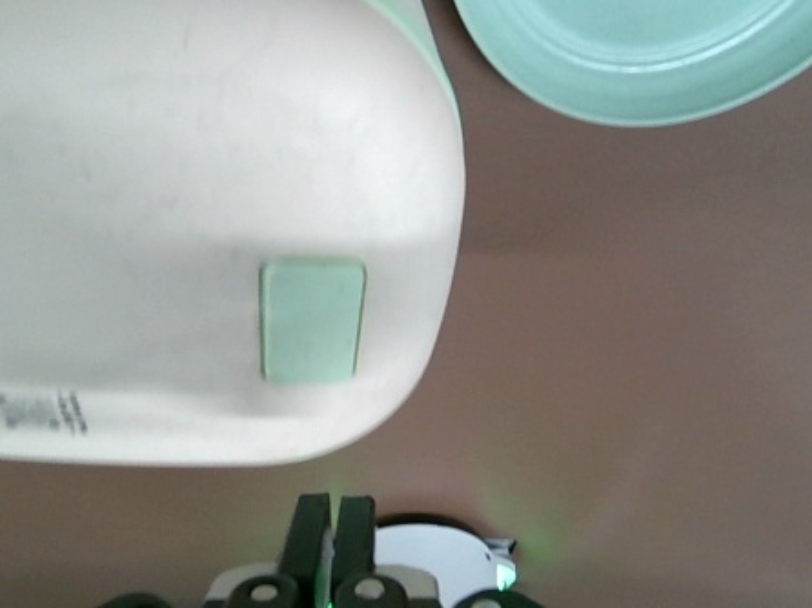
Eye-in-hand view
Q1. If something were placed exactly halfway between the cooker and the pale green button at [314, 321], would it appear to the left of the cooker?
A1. no

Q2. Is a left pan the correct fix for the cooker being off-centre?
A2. yes

